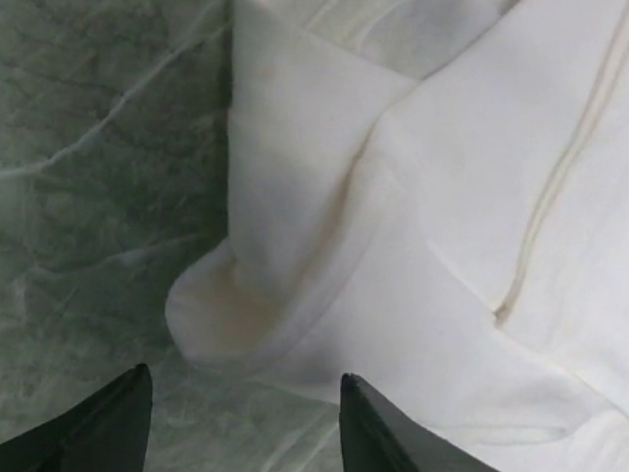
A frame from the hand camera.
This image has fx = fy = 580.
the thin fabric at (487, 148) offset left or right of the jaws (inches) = 2.7 to the right
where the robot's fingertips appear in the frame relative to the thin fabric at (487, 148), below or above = below
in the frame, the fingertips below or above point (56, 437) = above
